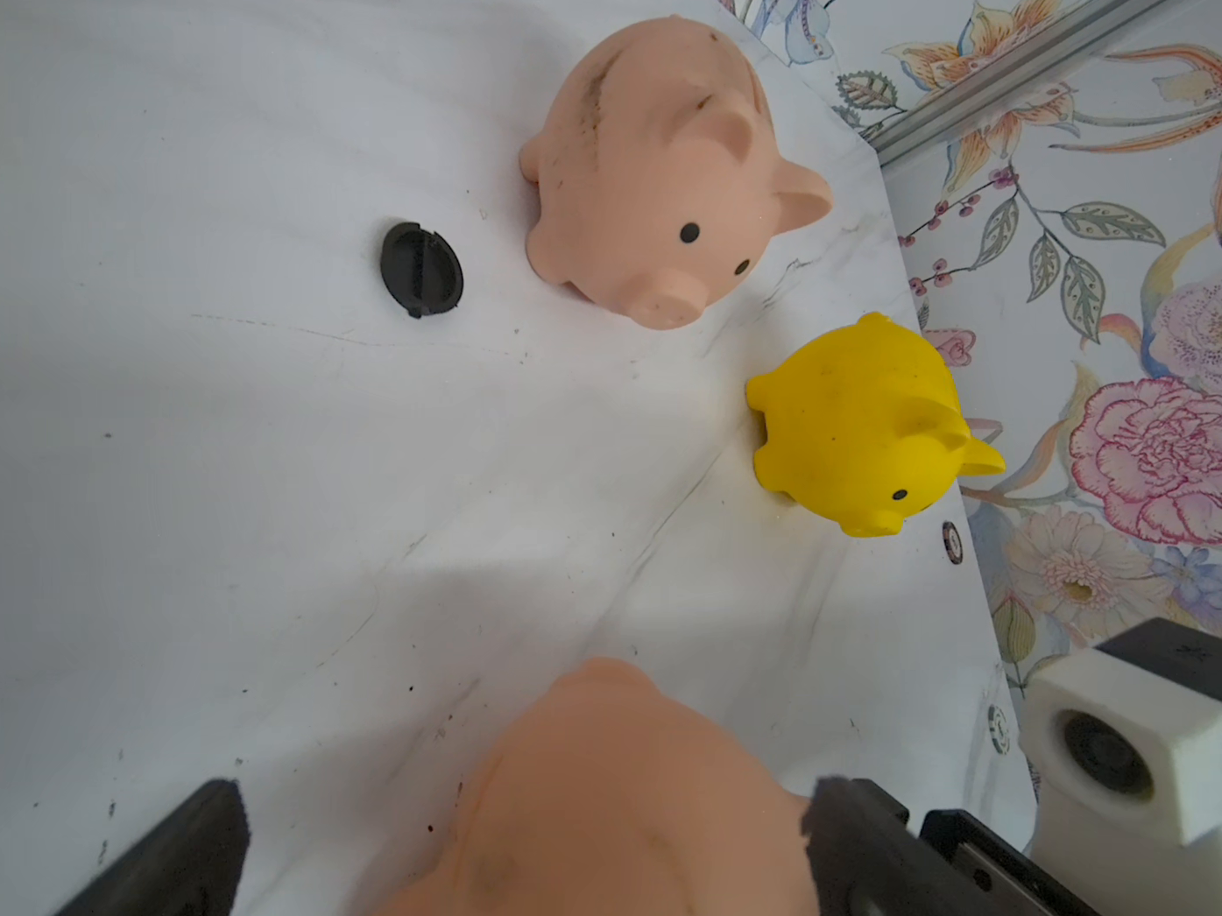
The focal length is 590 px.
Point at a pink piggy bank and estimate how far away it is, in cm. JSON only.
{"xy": [668, 186], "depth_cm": 21.7}
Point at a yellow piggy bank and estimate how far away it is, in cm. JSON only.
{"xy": [866, 448], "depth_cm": 31.2}
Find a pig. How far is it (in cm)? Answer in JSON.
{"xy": [616, 894], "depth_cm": 12.6}
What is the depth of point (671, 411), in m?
0.326
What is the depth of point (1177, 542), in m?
0.563
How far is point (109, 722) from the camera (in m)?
0.146
